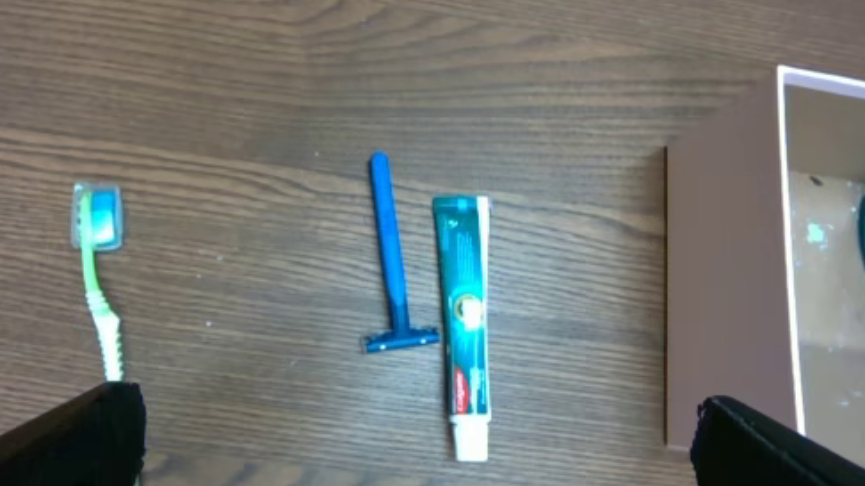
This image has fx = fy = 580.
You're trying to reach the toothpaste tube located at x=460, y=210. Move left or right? right
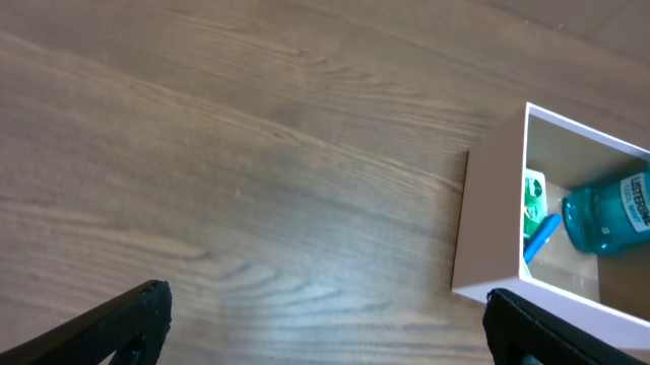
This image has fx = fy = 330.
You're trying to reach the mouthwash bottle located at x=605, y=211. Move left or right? right
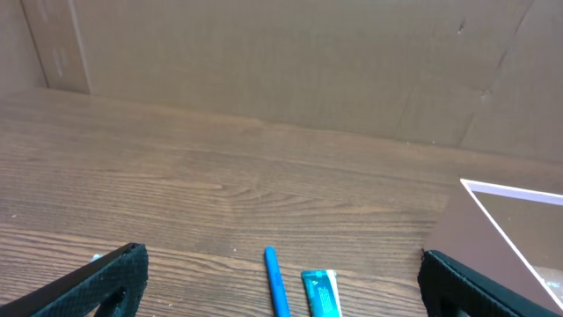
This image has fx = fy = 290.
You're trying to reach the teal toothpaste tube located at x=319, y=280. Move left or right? right
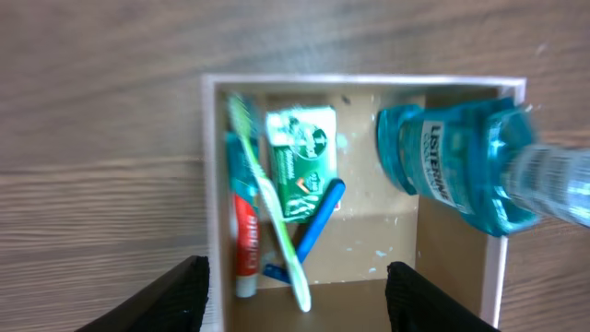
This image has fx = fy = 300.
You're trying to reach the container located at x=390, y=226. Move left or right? right
